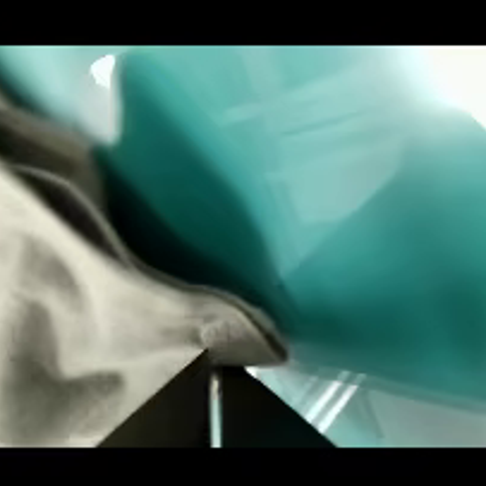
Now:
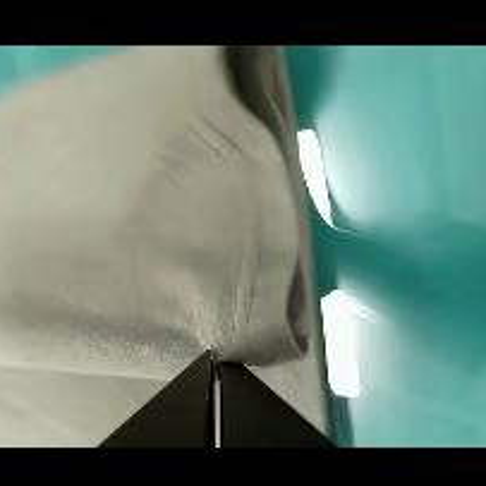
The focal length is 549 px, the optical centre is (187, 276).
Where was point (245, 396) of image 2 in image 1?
on the gripper
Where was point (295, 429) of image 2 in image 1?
on the gripper
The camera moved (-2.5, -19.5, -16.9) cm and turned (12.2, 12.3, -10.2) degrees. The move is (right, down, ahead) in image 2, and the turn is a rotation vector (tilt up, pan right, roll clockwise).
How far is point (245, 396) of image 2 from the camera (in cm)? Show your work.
In image 1: it moves with the camera, so can't triangulate
Depth by eye: about 15.4 cm
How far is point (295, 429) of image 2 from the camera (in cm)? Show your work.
In image 1: it moves with the camera, so can't triangulate
Depth by eye: about 13.3 cm
